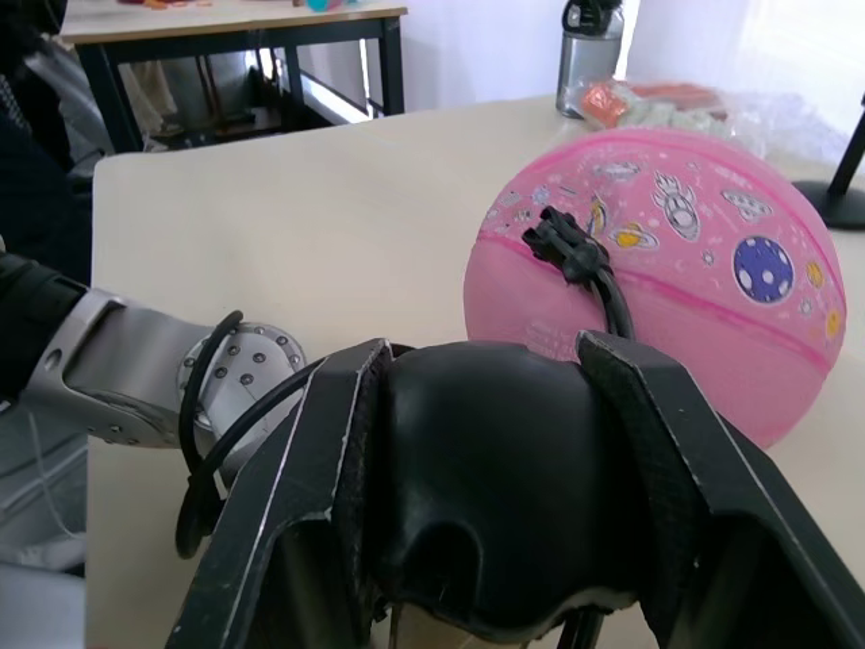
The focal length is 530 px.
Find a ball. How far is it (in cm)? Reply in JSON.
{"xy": [702, 269], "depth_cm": 20.5}
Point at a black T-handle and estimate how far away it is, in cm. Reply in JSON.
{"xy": [488, 472], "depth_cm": 6.6}
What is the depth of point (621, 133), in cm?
25.0
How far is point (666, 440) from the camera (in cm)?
6.2
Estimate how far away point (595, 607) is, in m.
0.065
